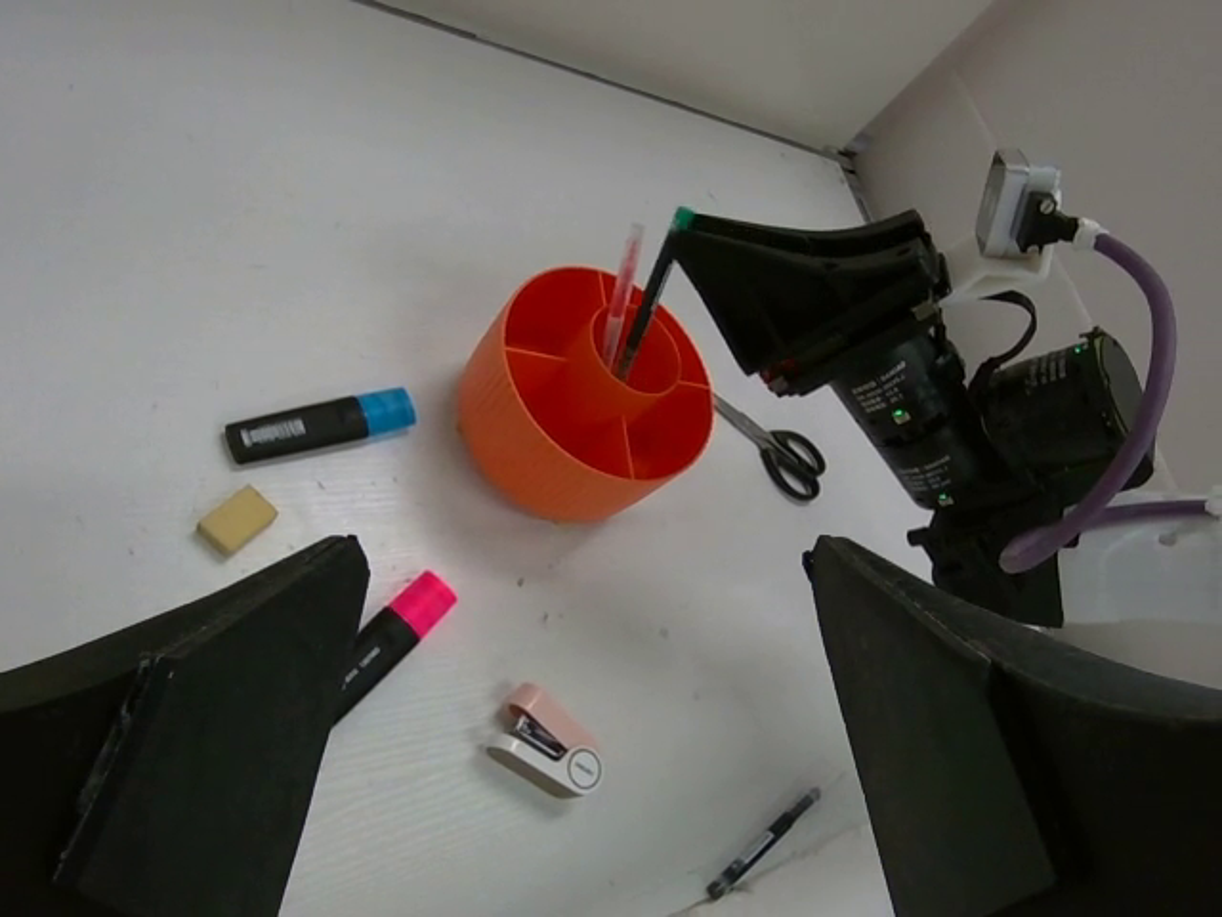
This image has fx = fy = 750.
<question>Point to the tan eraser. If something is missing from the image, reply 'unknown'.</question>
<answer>(237, 518)</answer>
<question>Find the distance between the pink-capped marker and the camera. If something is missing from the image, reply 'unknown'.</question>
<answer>39.4 centimetres, roughly.</answer>
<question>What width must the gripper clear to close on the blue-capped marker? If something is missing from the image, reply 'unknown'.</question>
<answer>About 2.7 centimetres.</answer>
